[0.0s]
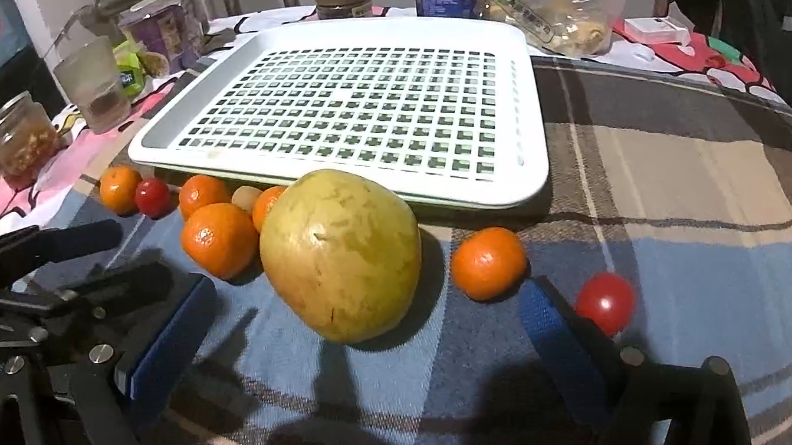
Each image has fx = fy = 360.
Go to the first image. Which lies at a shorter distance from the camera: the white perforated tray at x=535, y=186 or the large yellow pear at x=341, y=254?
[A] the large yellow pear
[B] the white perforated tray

[A]

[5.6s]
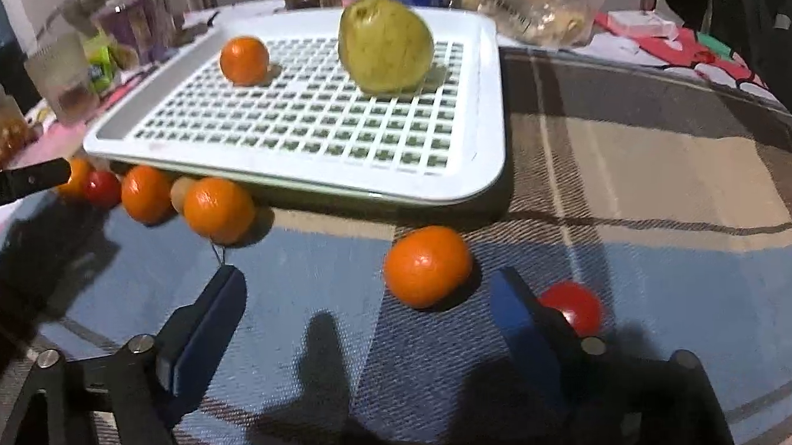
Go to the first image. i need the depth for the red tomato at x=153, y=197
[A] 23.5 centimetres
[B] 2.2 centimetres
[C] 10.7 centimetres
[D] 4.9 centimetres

[A]

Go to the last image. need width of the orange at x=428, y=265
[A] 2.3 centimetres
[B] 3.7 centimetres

[B]

